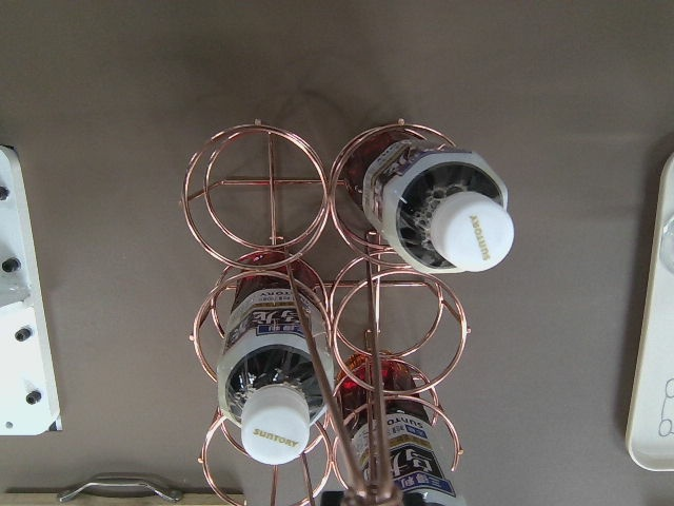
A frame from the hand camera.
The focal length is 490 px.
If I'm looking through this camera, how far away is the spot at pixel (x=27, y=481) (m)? 0.464 metres
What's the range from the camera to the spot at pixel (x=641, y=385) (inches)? 17.5 inches
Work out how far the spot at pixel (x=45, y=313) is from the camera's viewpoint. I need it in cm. 42.7 centimetres
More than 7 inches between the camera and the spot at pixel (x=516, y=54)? yep
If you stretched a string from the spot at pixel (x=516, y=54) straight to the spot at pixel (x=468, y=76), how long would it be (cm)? 4.0 centimetres
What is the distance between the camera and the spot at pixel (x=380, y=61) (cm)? 38.2 centimetres
